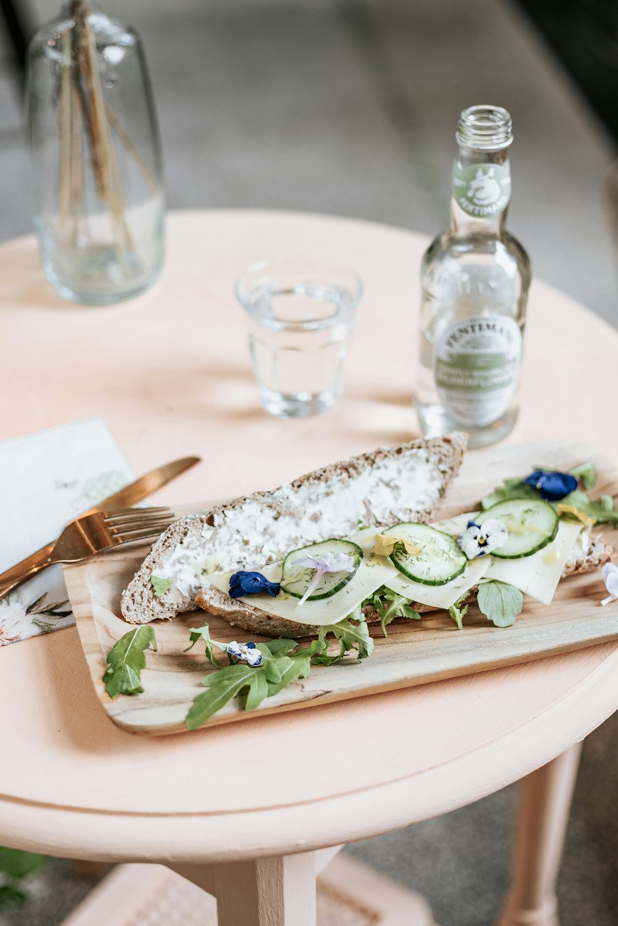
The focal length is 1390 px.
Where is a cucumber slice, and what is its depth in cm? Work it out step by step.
Position in the image: (430, 557)
Opposite edges: (384, 531), (460, 573)
Size in pixels = sqrt((460 - 384)^2 + (573 - 531)^2) = 87 px
Physical size ≈ 4.3 cm
Depth = focal length * physical size / size in pixels = 1390 * 4.3 / 87 = 68.7 cm
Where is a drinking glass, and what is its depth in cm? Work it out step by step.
Position in the image: (300, 331)
Opposite edges: (298, 257), (300, 417)
Size in pixels = sqrt((300 - 298)^2 + (417 - 257)^2) = 160 px
Physical size ≈ 9.8 cm
Depth = focal length * physical size / size in pixels = 1390 * 9.8 / 160 = 85.1 cm
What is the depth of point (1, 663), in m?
0.679
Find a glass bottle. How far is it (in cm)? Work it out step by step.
Position in the image: (475, 292)
Opposite edges: (469, 444), (486, 105)
Size in pixels = sqrt((486 - 469)^2 + (444 - 105)^2) = 339 px
Physical size ≈ 18.9 cm
Depth = focal length * physical size / size in pixels = 1390 * 18.9 / 339 = 77.5 cm
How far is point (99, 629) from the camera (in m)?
0.662
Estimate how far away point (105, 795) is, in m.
0.617
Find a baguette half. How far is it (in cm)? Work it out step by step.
Position in the image: (290, 529)
Opposite edges: (123, 604), (465, 446)
Size in pixels = sqrt((465 - 123)^2 + (604 - 446)^2) = 377 px
Physical size ≈ 19.3 cm
Depth = focal length * physical size / size in pixels = 1390 * 19.3 / 377 = 71.2 cm
